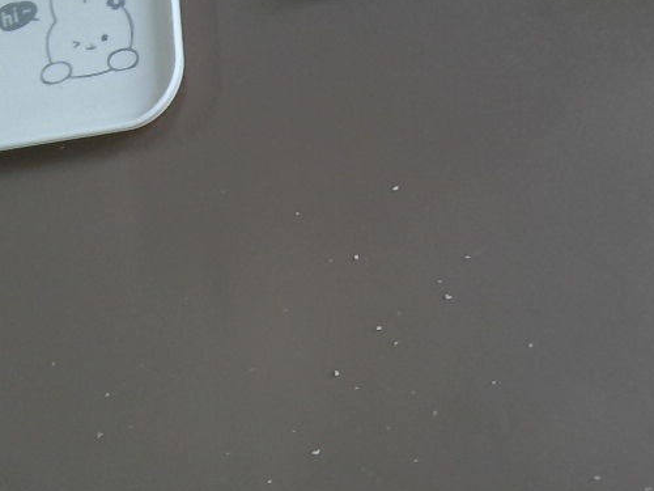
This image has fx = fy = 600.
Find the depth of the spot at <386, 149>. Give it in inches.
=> About 12.0 inches from the camera.
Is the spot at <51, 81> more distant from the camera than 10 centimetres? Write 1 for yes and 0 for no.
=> 1
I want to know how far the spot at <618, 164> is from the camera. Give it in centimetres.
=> About 28.1 centimetres from the camera.
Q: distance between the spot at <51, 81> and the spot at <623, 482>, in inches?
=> My estimate is 14.2 inches.
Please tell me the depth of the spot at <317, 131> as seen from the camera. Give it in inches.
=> It's 12.4 inches away.
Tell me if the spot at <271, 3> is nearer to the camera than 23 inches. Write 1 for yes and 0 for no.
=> 1
